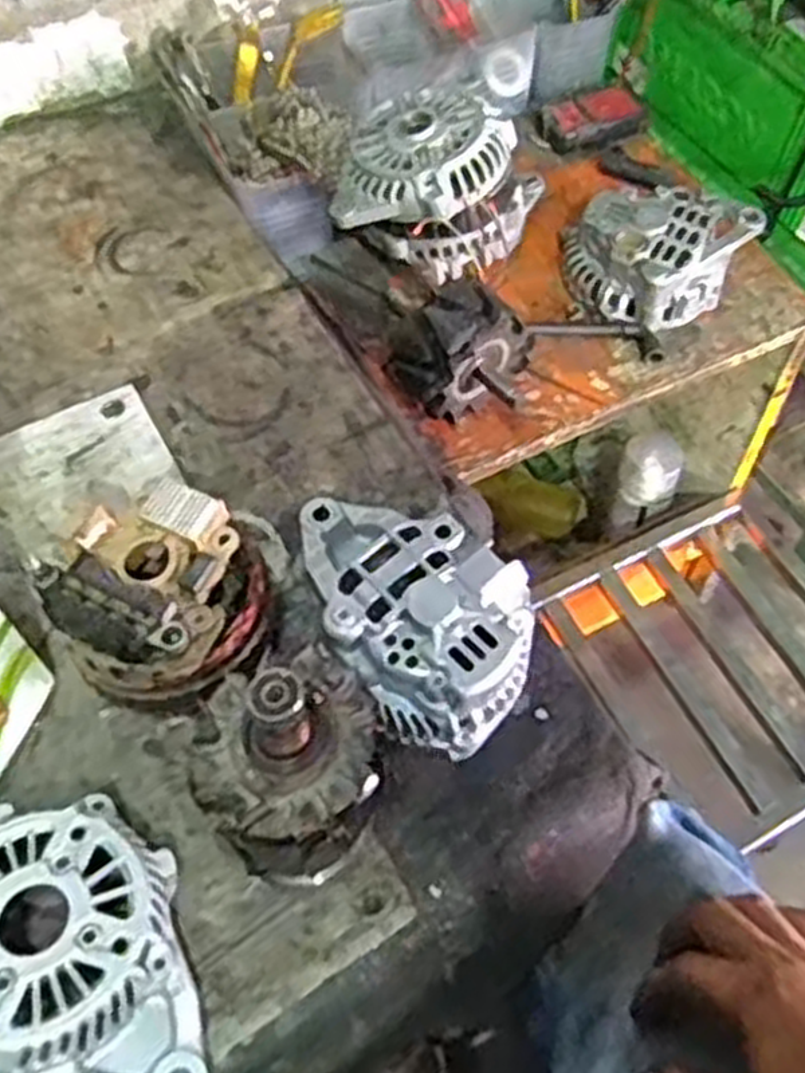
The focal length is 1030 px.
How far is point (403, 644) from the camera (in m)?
0.56
